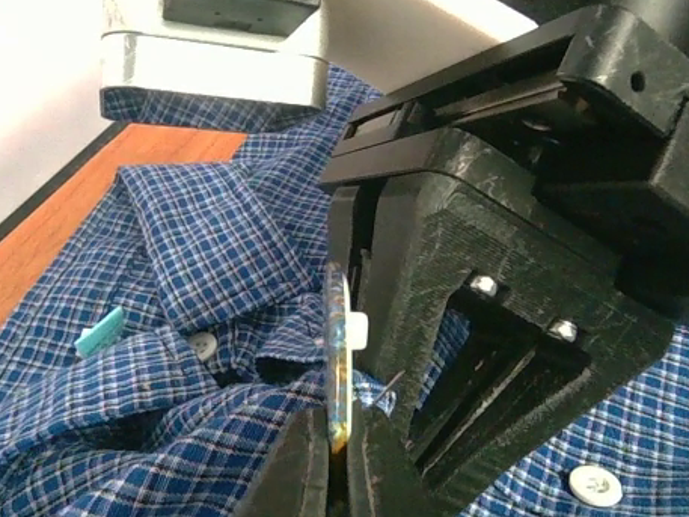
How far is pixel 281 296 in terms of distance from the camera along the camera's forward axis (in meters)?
0.189

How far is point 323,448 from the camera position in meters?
0.080

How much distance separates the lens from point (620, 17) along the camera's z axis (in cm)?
8.5

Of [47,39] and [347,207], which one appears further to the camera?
[47,39]

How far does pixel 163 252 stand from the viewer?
0.198 m

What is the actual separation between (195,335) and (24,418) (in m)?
0.053

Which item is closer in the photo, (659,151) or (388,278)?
(659,151)

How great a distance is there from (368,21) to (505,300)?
6.0 cm

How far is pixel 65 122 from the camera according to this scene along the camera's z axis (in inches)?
12.73

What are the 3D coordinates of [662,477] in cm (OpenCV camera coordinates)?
(8.5, 5.8, 16.2)

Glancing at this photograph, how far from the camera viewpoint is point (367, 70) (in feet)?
0.426

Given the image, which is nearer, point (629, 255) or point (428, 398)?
point (629, 255)

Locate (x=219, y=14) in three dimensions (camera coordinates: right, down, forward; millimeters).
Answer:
(-21, -41, 95)

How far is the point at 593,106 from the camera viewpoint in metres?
0.088

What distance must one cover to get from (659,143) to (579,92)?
1.4cm

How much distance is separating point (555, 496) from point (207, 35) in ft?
0.464

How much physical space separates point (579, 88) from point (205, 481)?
0.384 feet

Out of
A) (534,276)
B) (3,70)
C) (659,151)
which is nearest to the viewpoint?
(659,151)

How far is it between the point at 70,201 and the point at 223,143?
0.080m

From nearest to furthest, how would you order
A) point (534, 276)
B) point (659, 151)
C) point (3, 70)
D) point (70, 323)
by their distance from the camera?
point (659, 151) → point (534, 276) → point (70, 323) → point (3, 70)

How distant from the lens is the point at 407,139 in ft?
0.387

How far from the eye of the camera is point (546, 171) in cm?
10.5

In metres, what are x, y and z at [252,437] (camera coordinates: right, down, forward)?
(-0.022, 0.042, 0.140)
